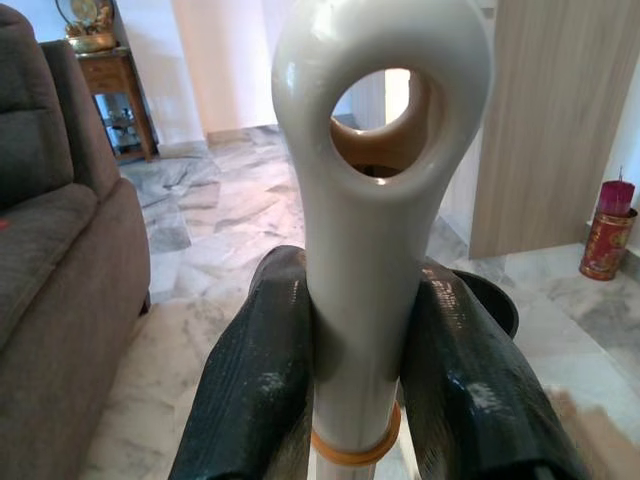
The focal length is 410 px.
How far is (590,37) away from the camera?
3.567ft

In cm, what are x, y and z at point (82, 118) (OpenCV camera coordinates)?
(-58.5, -28.8, 97.9)

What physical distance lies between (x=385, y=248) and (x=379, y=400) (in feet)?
0.138

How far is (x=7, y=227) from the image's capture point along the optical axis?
0.819 metres

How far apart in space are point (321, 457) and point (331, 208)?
77mm

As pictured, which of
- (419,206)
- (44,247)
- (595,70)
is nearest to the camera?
(419,206)

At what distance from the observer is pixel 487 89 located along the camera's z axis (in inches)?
2.42

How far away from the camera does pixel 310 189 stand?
6.1 centimetres

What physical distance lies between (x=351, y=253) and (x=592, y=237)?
1.456 metres

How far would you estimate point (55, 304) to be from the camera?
822mm

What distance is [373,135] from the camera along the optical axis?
70 mm

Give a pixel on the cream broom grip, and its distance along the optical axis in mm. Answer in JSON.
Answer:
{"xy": [375, 201], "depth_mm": 59}

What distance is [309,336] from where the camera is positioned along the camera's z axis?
6.9 centimetres

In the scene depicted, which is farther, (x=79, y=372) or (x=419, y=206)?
(x=79, y=372)

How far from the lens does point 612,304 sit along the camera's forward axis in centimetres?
119.3

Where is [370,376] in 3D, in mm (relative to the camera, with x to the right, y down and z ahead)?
(9, 28, 81)

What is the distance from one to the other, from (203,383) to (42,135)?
103.9 centimetres

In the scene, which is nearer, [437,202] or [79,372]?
[437,202]
